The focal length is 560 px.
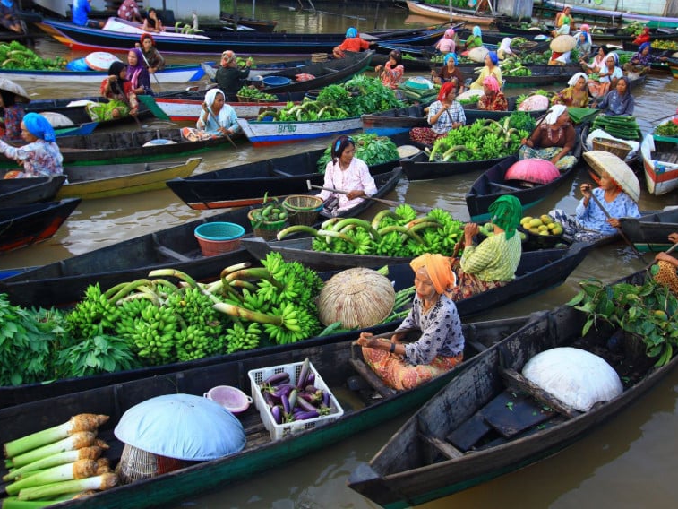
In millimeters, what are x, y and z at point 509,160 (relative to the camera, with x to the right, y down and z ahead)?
(2768, -1522, 9102)

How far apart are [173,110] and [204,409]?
8543mm

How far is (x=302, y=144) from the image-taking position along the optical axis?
37.9 feet

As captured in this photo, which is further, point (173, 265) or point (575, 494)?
point (173, 265)

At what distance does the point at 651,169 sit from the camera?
9256 millimetres

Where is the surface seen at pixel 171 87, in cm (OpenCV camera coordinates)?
(-438, -438, 1490)

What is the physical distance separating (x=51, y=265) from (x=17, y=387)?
1.73 m

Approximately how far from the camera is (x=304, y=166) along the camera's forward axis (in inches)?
359

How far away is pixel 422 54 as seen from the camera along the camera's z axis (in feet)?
63.3

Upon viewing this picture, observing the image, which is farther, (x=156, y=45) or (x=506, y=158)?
(x=156, y=45)

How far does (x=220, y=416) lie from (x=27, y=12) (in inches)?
761

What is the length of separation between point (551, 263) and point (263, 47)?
15235 mm

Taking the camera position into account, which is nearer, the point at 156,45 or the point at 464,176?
the point at 464,176

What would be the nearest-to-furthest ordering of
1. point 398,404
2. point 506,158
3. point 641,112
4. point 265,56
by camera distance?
point 398,404 → point 506,158 → point 641,112 → point 265,56

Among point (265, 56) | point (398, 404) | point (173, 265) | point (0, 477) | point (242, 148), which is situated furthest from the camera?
point (265, 56)

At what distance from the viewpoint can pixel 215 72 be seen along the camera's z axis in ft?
43.4

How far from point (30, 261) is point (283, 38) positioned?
14359 mm

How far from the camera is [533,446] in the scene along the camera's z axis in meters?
3.92

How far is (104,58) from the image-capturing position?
46.6 feet

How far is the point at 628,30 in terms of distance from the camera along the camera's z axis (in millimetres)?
24438

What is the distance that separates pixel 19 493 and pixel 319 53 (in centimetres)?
1797

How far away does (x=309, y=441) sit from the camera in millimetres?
4156

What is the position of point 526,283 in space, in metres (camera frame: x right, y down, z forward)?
(2.08, 0.32, 6.21)
